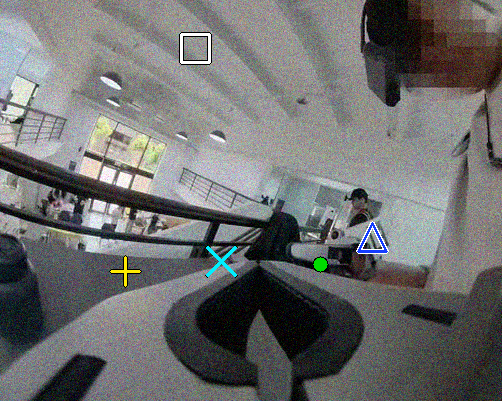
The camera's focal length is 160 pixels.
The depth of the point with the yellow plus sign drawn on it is 47.7 centimeters.
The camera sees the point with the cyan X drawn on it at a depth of 88.9 centimeters.
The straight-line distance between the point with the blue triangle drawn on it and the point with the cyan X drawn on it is 79.6 centimeters.
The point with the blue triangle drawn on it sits 24.0 centimeters from the camera.
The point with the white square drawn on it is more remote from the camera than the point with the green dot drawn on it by 239.0 centimeters.
